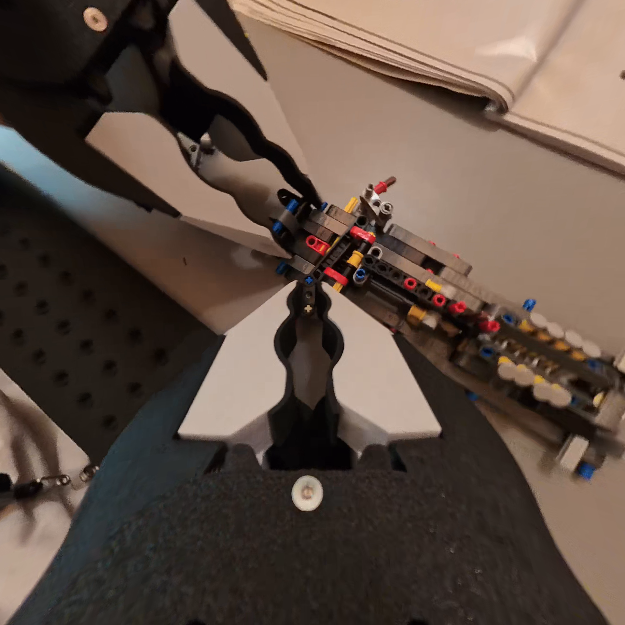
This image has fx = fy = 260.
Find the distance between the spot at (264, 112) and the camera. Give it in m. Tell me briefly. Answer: Roughly 0.129 m from the viewpoint.
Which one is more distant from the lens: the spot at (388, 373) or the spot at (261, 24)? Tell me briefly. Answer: It's the spot at (261, 24).
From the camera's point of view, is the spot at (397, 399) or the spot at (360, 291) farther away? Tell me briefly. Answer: The spot at (360, 291) is further away.
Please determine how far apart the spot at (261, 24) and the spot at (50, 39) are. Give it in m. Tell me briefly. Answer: I get 0.193 m.
